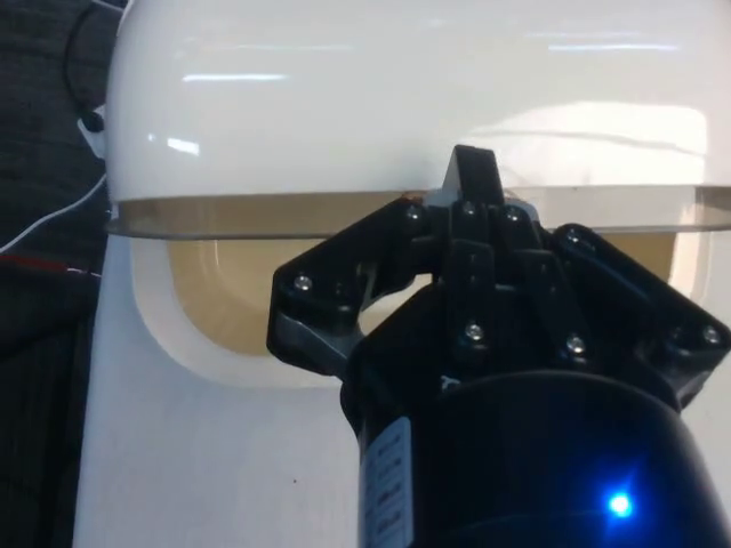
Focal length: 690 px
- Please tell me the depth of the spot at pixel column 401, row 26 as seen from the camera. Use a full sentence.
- From the viewpoint of this photo, the spot at pixel column 401, row 26 is 28.0 centimetres away.
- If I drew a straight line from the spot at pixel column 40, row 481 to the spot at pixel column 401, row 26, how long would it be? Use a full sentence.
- From the spot at pixel column 40, row 481 to the spot at pixel column 401, row 26 it is 134.4 centimetres.
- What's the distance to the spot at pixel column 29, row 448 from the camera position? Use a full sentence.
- Along the camera's viewing axis, the spot at pixel column 29, row 448 is 134.5 centimetres out.
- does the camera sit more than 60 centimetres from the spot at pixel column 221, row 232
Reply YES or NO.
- NO
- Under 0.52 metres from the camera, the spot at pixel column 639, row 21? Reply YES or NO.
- YES
